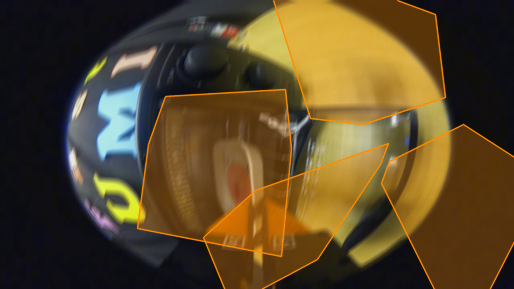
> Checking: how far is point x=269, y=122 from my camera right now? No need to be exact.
The camera is 133 millimetres from point x=269, y=122.
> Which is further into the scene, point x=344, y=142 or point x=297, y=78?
Point x=297, y=78 is the farther one.
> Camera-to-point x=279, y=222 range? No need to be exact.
Looks like 88 millimetres.
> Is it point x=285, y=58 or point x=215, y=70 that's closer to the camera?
point x=215, y=70
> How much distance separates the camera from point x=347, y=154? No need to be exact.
125 millimetres or so.
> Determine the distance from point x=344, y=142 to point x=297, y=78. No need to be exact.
It comes to 133 millimetres.
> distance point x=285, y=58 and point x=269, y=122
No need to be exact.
Estimated: 169 millimetres.
